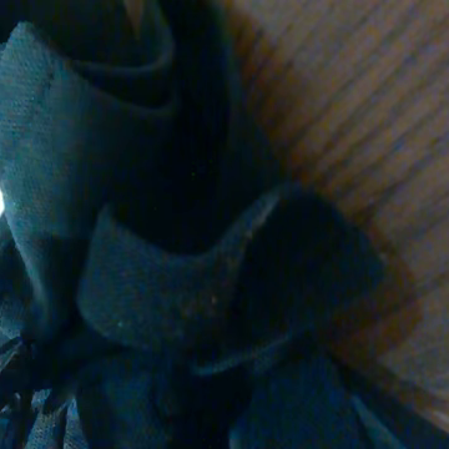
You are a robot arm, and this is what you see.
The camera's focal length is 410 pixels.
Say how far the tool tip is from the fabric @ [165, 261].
3.8cm
